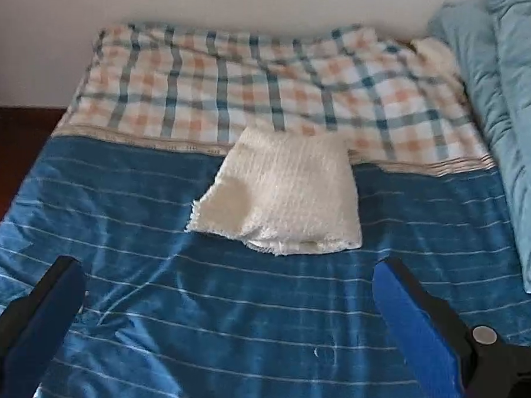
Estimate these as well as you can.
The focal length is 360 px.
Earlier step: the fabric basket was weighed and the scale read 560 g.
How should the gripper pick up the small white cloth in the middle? Pinch a fold gently and lift slowly
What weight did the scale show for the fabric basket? The scale showed 560 g for the fabric basket.
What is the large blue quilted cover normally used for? Covering a bed
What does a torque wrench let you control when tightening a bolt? How much turning force is applied
is the object at <284, 201> thinner than 200 millimetres across
Write 1 for yes and 0 for no. 0
Any idea how far the checked sheet at <254, 84> is from the object at <284, 201>? Tell me briefly. 392 millimetres or so.
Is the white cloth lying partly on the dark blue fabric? Yes, it is
